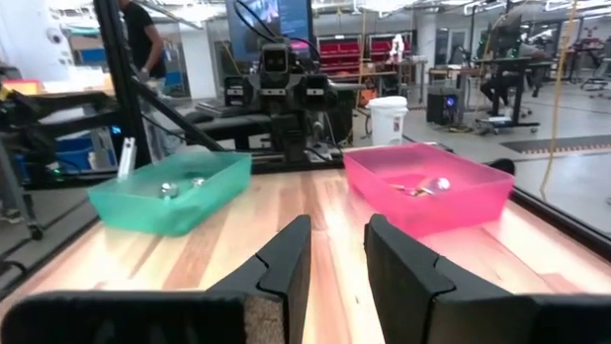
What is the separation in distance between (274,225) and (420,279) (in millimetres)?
455

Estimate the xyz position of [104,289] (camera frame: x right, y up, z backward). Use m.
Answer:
(-0.238, -0.139, -0.375)

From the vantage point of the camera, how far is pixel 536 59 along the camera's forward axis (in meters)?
3.642

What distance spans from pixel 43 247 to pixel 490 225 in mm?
673

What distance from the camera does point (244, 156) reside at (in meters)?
0.695

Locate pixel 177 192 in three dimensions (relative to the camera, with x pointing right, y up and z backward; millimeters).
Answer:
(-266, -42, -665)

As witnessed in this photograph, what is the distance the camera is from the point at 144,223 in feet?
1.660

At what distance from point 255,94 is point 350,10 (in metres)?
4.552

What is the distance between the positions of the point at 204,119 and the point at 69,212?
58.6 centimetres

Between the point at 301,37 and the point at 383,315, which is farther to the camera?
the point at 301,37

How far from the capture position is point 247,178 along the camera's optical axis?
2.223ft

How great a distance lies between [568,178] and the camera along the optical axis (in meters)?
2.563

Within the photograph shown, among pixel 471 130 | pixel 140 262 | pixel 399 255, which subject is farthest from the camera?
pixel 471 130

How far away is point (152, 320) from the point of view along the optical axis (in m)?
0.034

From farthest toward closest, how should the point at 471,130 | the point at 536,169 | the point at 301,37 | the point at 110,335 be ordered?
the point at 471,130 > the point at 536,169 > the point at 301,37 > the point at 110,335

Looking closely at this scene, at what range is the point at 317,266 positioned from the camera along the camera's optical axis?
396 millimetres

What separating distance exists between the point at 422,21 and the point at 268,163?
460.6 centimetres

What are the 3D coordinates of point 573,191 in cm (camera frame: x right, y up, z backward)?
(196.2, -14.1, -230.9)

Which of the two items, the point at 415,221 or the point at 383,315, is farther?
the point at 415,221

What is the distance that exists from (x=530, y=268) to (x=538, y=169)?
9.985 ft

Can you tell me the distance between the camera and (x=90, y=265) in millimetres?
427

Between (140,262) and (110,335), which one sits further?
(140,262)

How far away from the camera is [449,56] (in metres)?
4.531
